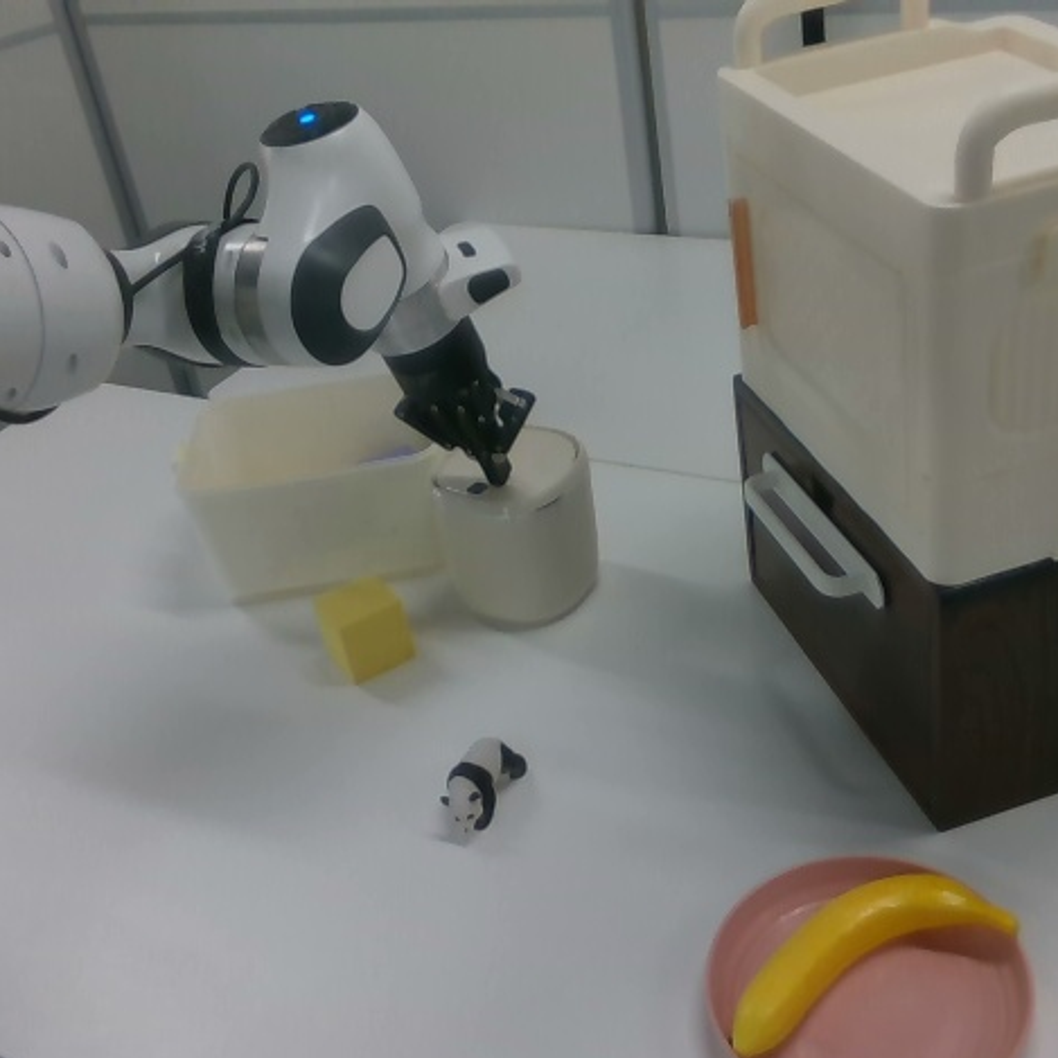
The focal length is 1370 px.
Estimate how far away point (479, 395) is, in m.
1.076
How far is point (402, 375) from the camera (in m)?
1.047
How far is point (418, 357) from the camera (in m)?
1.028
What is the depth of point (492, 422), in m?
1.127
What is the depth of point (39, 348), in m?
0.678
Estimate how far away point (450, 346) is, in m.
1.031
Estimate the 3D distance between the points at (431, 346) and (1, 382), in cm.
40.4
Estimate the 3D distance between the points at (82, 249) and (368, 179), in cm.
25.7
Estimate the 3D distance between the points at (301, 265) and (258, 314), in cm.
4.4
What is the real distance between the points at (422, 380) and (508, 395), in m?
0.075
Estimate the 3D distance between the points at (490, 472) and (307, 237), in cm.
32.2
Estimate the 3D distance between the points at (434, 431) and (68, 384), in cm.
45.0
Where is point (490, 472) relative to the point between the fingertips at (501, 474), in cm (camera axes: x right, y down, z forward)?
-0.8, -0.1, -1.7
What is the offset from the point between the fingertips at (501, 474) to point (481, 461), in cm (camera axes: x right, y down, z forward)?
-1.5, -1.0, -2.7
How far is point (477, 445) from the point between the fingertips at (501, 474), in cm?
5.3
